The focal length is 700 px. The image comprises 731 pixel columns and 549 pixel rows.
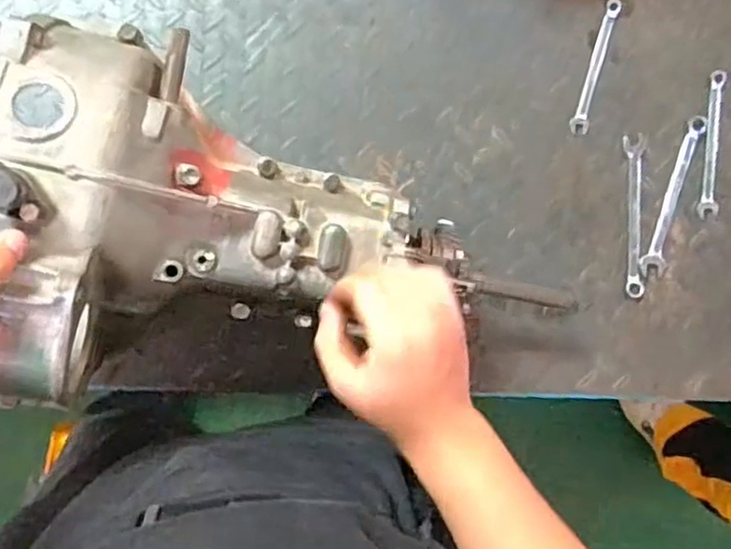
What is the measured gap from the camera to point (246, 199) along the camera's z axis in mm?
532

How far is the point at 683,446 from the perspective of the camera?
54.43 inches

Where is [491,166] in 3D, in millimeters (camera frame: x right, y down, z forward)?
(133, -114, 738)

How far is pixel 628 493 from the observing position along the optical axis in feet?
5.046

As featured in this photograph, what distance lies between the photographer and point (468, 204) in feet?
2.411

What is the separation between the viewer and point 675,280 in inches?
29.59

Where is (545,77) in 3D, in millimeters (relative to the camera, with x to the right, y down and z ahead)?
(191, -208, 741)

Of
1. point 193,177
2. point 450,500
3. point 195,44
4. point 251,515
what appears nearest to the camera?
point 251,515

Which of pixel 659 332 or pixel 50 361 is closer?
pixel 50 361

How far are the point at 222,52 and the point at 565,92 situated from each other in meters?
0.361

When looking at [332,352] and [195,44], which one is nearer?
[332,352]

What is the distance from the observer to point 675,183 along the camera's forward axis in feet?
2.459

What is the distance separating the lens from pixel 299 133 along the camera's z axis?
726 millimetres

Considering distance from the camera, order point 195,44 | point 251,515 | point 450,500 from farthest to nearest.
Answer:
point 195,44, point 450,500, point 251,515

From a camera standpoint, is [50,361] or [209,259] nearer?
[50,361]

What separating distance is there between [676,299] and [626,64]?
260 mm

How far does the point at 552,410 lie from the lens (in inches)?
63.18

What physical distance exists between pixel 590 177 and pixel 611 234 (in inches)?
2.55

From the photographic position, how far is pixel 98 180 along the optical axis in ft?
1.497

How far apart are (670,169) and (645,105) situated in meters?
0.075

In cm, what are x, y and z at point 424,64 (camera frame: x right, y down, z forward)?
(6.0, -21.5, 72.1)

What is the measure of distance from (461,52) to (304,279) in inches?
13.18

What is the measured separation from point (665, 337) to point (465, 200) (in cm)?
26.5
